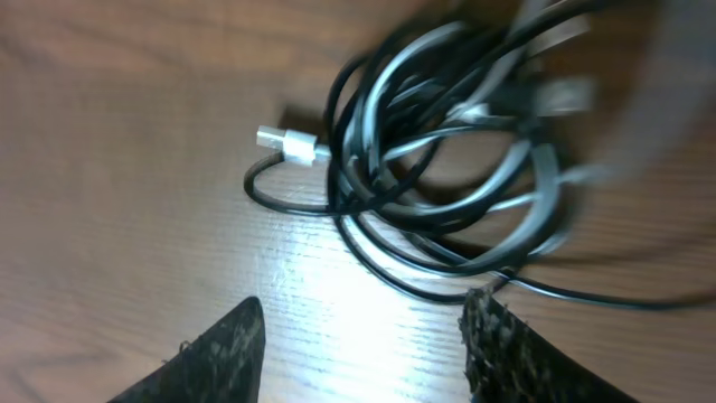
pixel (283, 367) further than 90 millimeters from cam yes
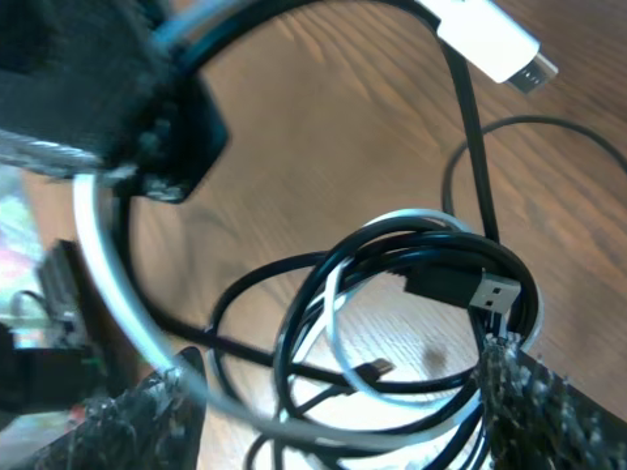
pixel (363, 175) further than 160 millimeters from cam yes
